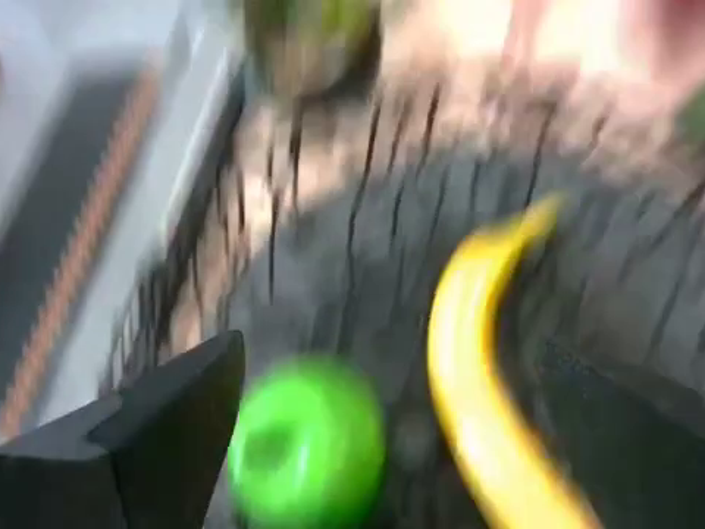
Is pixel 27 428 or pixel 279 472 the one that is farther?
pixel 27 428

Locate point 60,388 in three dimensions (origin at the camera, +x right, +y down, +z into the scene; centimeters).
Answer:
(-90.6, 38.6, 145.4)

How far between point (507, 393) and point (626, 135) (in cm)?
18.2

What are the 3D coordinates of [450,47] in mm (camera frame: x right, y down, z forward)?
(77, -171, 377)

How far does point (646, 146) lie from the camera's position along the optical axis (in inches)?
11.72

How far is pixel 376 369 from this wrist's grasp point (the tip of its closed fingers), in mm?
193

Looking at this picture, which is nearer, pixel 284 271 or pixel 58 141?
pixel 284 271

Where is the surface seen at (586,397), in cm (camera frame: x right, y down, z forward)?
(4.3, 2.4, 8.7)

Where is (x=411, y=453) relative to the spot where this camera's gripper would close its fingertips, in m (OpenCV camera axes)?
(0.025, 0.088, 0.161)

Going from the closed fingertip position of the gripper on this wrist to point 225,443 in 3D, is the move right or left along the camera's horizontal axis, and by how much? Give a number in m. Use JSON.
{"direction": "left", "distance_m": 0.035}

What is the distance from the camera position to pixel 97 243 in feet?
5.411

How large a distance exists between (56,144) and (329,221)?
2027mm

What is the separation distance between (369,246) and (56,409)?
1.497 metres

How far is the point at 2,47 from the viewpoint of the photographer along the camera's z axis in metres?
2.405

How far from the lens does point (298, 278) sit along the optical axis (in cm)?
33.0

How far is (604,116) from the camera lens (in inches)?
12.35

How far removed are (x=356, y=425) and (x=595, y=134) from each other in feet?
0.789

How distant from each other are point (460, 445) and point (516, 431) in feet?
0.088

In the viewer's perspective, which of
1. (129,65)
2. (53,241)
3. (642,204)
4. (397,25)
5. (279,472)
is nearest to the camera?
(279,472)

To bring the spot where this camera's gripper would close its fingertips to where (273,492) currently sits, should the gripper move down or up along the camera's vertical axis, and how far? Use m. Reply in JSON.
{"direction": "down", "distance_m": 0.081}

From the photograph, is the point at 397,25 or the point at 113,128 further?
the point at 113,128

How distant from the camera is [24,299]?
1.613 m

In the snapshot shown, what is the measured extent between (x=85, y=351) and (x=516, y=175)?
153.6cm

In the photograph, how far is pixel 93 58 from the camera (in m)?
2.100

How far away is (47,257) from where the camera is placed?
166.2 centimetres

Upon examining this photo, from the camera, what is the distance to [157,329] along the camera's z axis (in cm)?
35.5

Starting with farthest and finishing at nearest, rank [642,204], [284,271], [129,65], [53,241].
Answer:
[129,65]
[53,241]
[284,271]
[642,204]
